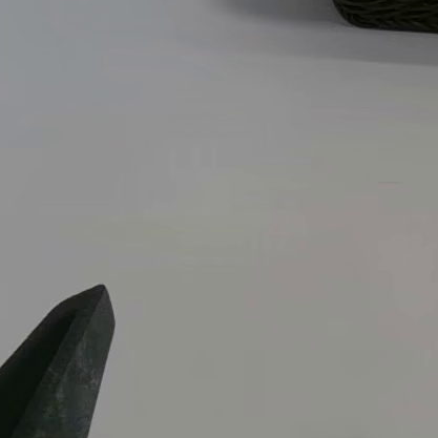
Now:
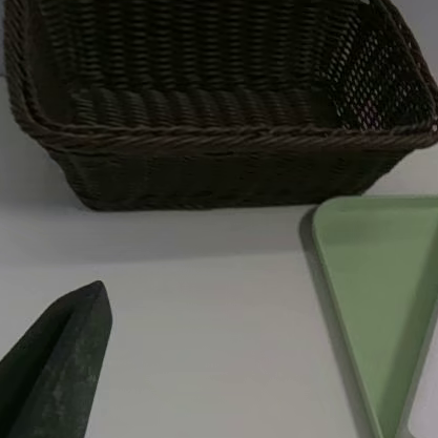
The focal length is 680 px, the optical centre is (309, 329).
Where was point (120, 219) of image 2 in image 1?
[386, 37]
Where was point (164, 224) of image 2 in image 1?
[436, 44]
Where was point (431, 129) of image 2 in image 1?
out of view
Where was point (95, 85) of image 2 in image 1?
out of view
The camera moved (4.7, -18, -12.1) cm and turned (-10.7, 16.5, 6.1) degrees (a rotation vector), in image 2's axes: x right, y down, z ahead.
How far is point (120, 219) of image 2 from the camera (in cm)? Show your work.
Match in image 1: (386, 37)
Lens distortion: small
With the camera's turn undone = (386, 37) rotated by (10.7, -16.5, -6.1) degrees = (143, -132)
Disparity in y = -132 - 219 = -351 px
Pixels from centre = -132 - 329 = -461 px
Depth = (focal length × move down - pixels from centre × move ahead) / disparity = (680 × (-18) - (-461) × (-12.1)) / (-351) = (-12240 - 5578.1) / (-351) = -17818.1 / (-351) = 50.8 cm
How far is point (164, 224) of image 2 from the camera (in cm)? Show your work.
Match in image 1: (436, 44)
Lens distortion: small
With the camera's turn undone = (436, 44) rotated by (10.7, -16.5, -6.1) degrees = (200, -121)
Disparity in y = -121 - 224 = -345 px
Pixels from centre = -121 - 329 = -450 px
Depth = (focal length × move down - pixels from centre × move ahead) / disparity = (680 × (-18) - (-450) × (-12.1)) / (-345) = (-12240 - 5445) / (-345) = -17685 / (-345) = 51.3 cm
